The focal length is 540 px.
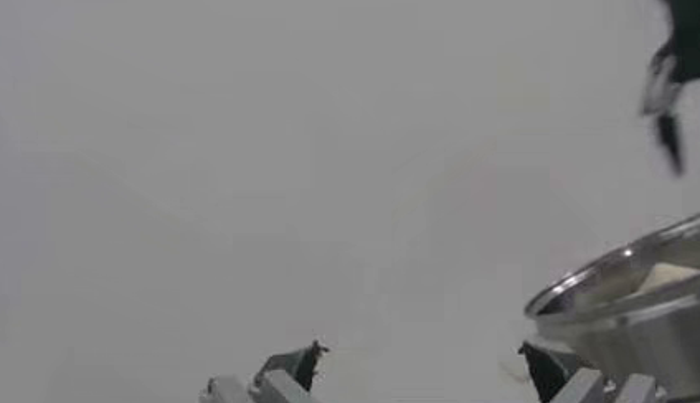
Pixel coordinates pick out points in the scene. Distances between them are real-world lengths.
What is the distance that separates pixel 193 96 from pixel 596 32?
576mm

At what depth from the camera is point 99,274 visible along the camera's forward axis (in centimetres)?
69.6

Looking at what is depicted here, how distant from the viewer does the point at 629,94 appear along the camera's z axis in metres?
0.767

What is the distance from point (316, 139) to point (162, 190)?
0.676 feet

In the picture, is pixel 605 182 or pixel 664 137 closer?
pixel 664 137

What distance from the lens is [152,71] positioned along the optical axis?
0.729m

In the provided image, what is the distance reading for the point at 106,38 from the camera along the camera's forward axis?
728 millimetres

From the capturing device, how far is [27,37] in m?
0.723

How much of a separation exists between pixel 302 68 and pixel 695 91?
579mm

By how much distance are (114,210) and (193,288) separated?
139 millimetres

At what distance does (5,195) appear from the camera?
27.60 inches

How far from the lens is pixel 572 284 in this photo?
0.520 metres

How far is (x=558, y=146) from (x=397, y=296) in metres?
0.311

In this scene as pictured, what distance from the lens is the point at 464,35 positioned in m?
0.766

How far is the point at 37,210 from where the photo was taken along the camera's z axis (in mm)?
701

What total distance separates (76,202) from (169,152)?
12.7 cm

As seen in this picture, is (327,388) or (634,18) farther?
(634,18)

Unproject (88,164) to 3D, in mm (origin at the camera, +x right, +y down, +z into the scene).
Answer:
(-327, -45, 711)

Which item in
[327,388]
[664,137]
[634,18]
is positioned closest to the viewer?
[664,137]

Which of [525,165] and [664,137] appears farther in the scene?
[525,165]

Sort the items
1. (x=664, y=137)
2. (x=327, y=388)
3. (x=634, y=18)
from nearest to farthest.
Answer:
1. (x=664, y=137)
2. (x=327, y=388)
3. (x=634, y=18)

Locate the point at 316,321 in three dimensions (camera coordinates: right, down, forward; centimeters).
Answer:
(-4.2, 15.5, 70.0)

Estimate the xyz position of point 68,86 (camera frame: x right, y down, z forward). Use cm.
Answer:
(-35.3, -14.3, 71.9)
